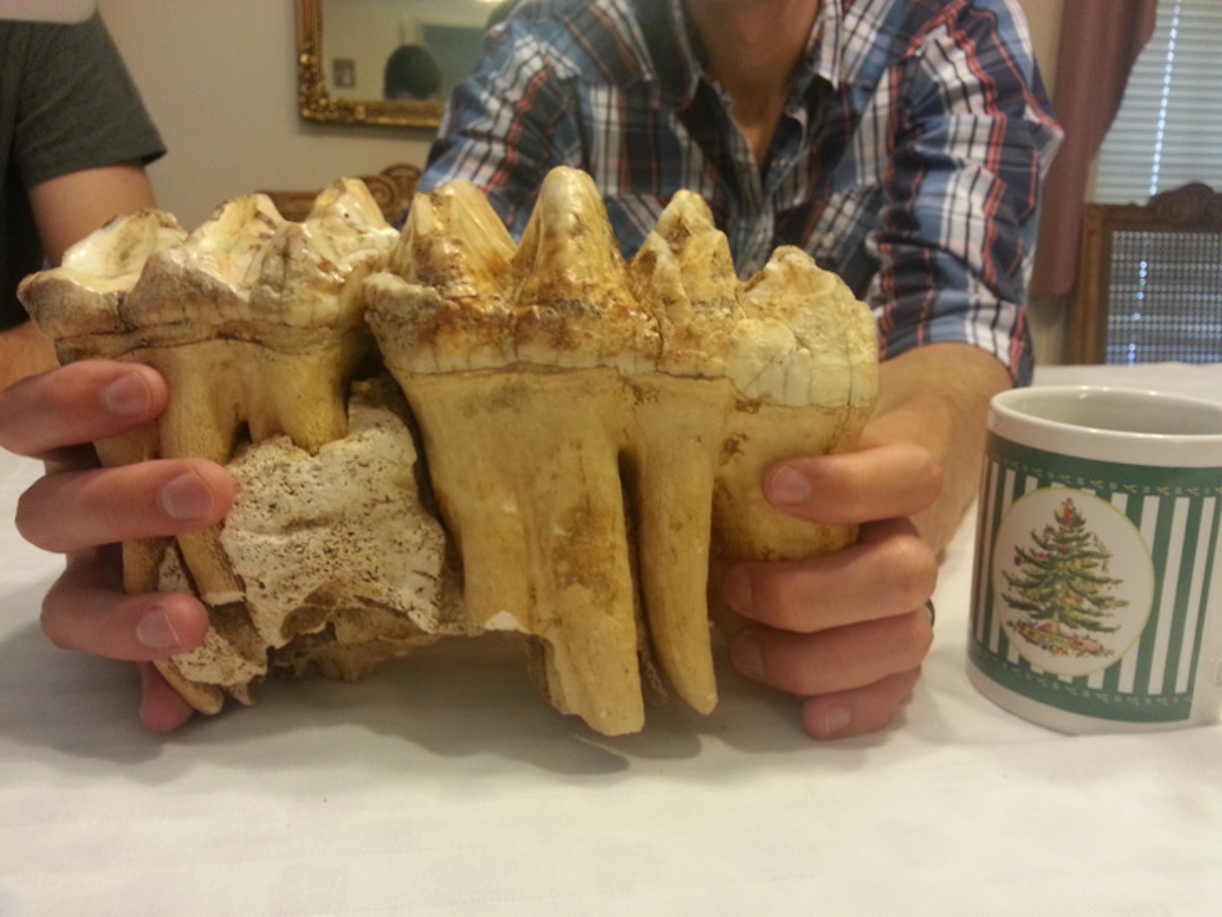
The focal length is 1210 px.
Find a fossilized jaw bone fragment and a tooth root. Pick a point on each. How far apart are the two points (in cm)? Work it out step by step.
Fossilized jaw bone fragment: pixel (506, 419), depth ≈ 33.7 cm
Tooth root: pixel (541, 524), depth ≈ 34.5 cm
Gap across the image ≈ 3.1 cm
Depth gap = 34.5 − 33.7 = 0.8 cm
Distance = √(gap across the image² + depth gap²) = √(3.1² + 0.8²) = 3.2 cm
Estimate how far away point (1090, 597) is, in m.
0.36
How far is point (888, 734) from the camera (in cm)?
37.3
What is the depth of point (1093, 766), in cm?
35.2
